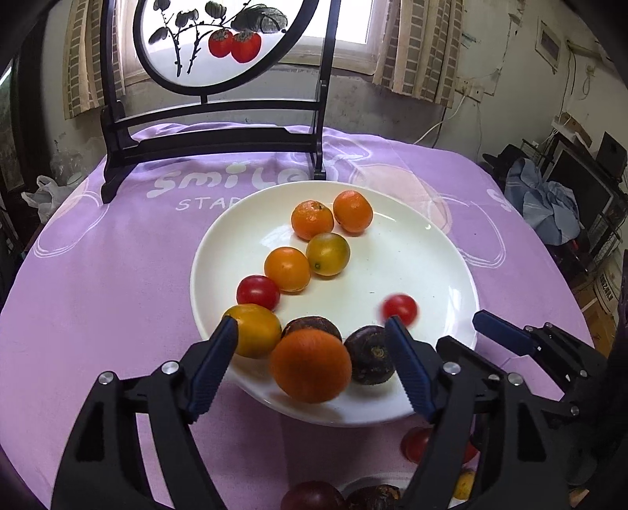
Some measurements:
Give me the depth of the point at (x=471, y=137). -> Around 888mm
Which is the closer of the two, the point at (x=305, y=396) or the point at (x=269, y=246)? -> The point at (x=305, y=396)
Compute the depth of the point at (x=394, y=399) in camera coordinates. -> Around 136mm
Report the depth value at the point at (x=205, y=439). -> Around 119mm
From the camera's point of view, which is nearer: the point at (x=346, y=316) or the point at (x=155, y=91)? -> The point at (x=346, y=316)
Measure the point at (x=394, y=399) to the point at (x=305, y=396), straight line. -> Around 68mm
